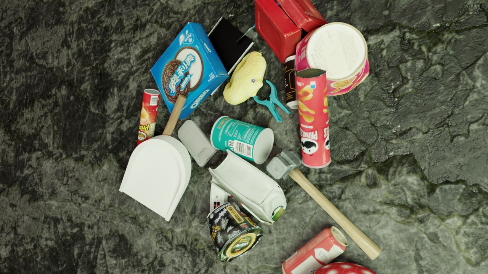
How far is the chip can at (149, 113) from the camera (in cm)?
114.3
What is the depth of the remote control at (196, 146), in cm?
109.5
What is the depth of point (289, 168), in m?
0.812
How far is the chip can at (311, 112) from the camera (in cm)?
81.7
